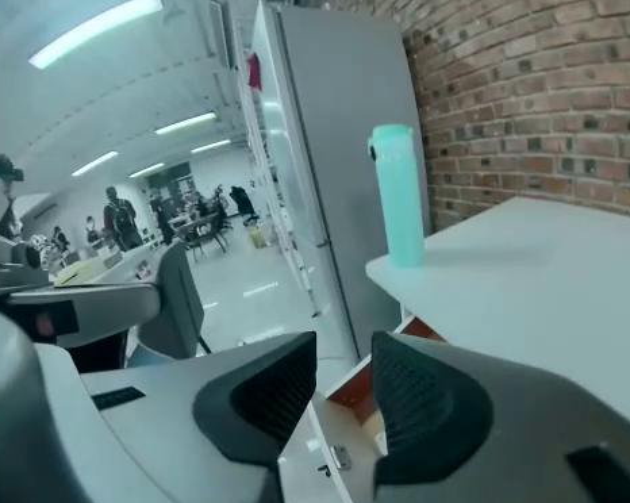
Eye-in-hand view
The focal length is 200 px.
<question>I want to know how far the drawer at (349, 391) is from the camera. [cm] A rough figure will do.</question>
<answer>about 39 cm</answer>
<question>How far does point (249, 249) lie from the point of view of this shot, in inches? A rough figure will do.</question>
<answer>about 124 in</answer>
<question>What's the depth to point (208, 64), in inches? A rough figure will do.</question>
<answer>about 81 in</answer>
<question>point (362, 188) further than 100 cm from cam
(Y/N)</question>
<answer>N</answer>
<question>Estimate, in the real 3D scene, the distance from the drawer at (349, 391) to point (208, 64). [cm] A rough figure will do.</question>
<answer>about 366 cm</answer>
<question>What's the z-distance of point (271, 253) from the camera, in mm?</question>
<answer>about 2733 mm</answer>
